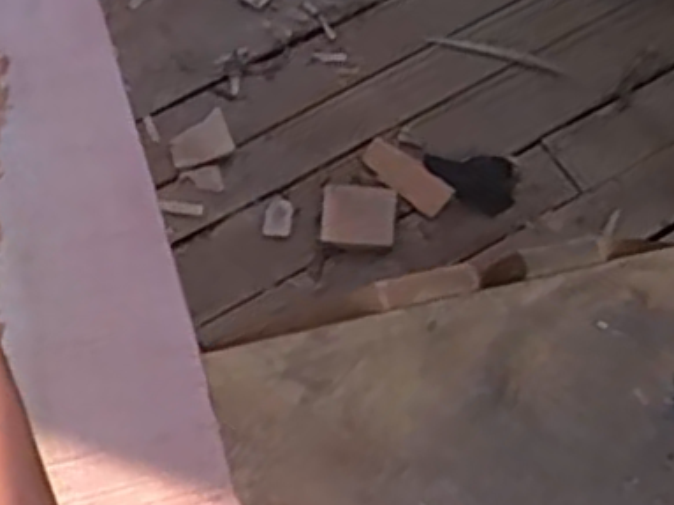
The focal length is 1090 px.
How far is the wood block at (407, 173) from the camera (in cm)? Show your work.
Edges: (368, 144), (445, 206)
Real size ≈ 11.9 cm
Size in pixels = sqrt((445 - 368)^2 + (206 - 144)^2) = 99 px
Depth = focal length * real size / size in pixels = 1090 * 11.9 / 99 = 131.0 cm
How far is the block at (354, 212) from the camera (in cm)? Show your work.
Edges: (320, 215), (396, 215)
Real size ≈ 8.9 cm
Size in pixels = 396 - 320 = 76 px
Depth = focal length * real size / size in pixels = 1090 * 8.9 / 76 = 127.6 cm
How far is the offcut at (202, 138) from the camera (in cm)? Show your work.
Edges: (171, 157), (228, 128)
Real size ≈ 7.9 cm
Size in pixels = sqrt((228 - 171)^2 + (157 - 128)^2) = 64 px
Depth = focal length * real size / size in pixels = 1090 * 7.9 / 64 = 134.5 cm
